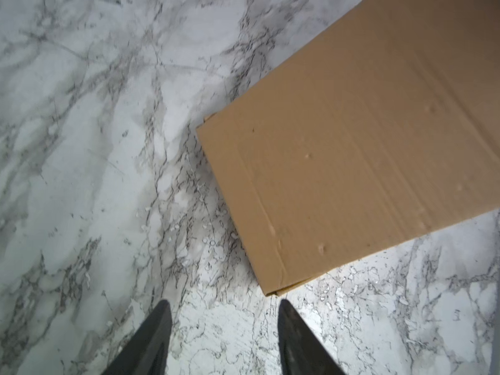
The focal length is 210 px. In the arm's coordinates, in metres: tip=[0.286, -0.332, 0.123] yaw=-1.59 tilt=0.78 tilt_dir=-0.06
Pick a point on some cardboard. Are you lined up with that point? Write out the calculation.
Cardboard: pixel (360, 151)
Going straight down, the gripper lands at: (216, 286)
Error right in the image: about 0.090 m
Error up in the image: about 0.083 m
Image right, in the arm's axes = (cos(yaw), sin(yaw)) = (cos(-1.59), sin(-1.59)) = (-0.019, -1.000)
Image up, in the arm's axes = (-sin(yaw), cos(yaw)) = (1.000, -0.019)
Move = error right * image right + error up * image up = 0.090 * (-0.019, -1.000) + 0.083 * (1.000, -0.019) = (0.081, -0.092) m
New position = tip + move = (0.286, -0.332) + (0.081, -0.092) = (0.367, -0.424) m
Length of the move = sqrt(0.081^2 + (-0.092)^2) = 0.123 m
Lined up (within 0.02 m)? 0.123 >= 0.02, so no
